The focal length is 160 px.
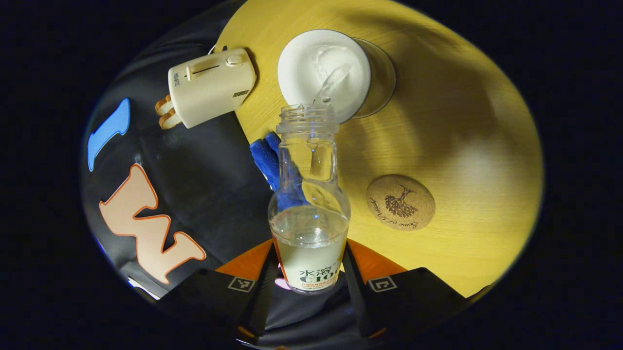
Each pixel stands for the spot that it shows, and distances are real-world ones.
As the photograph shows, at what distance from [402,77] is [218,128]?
458 millimetres

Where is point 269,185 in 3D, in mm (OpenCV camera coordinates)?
(-136, 30, 486)

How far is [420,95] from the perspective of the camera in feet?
0.269

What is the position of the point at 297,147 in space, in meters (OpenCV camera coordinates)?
(-0.008, -0.020, 0.089)

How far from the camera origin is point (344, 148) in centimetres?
18.3

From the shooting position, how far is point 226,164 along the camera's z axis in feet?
1.306

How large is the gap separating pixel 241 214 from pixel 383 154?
0.427 meters

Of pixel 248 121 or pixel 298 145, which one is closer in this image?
pixel 298 145

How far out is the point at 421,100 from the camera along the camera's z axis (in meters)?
0.085

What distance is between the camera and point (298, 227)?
0.301 feet

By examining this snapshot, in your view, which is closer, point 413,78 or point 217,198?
point 413,78

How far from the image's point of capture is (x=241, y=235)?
16.49 inches

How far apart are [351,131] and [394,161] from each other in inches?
2.31

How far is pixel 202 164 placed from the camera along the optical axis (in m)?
0.352

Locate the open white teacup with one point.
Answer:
(326,72)

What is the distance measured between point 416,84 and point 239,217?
503mm

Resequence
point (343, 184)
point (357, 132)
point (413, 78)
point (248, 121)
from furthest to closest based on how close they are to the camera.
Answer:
point (248, 121), point (343, 184), point (357, 132), point (413, 78)

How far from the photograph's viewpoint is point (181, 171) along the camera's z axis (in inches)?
12.26

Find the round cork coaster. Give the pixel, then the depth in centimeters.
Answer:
(400, 201), 16.0 centimeters
